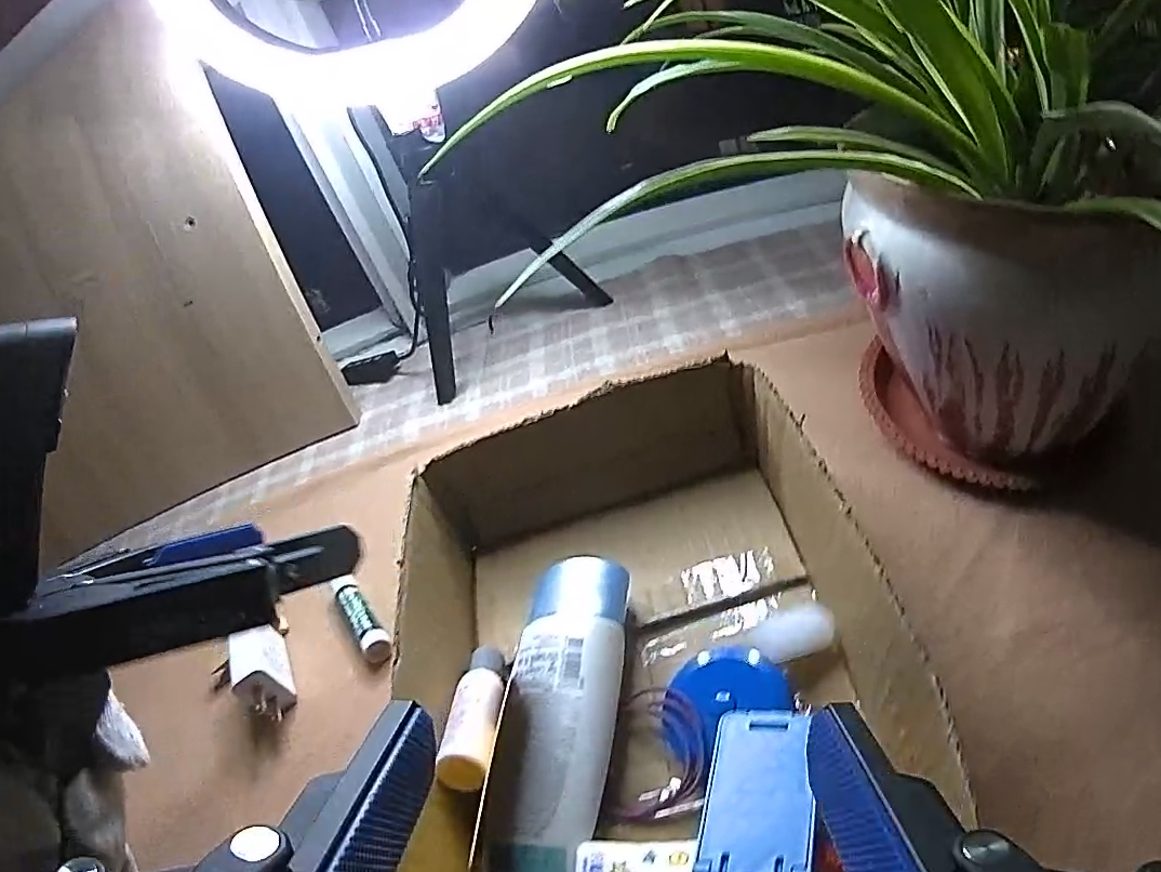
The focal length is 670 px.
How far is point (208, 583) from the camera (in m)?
0.159
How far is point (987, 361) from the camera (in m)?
0.223
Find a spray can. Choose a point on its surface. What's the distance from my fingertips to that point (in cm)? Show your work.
Where the fingertips would meet: at (623, 720), depth ≈ 12.9 cm
Spray can: at (562, 708), depth ≈ 24.1 cm
Ahead = object depth − fingertip depth = 24.1 − 12.9 = 11.2 cm
Right of the fingertips ≈ -2.2 cm
Down from the fingertips ≈ 2.7 cm
Total distance = √(ahead² + right² + down²) = √(11.2² + (-2.2)² + 2.7²) = 11.7 cm
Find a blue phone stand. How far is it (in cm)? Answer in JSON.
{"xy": [751, 805], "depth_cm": 19.8}
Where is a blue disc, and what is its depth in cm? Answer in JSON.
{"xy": [724, 686], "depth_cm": 24.3}
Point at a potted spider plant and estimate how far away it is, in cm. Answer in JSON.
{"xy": [1005, 329], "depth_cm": 20.6}
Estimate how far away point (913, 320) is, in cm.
23.6
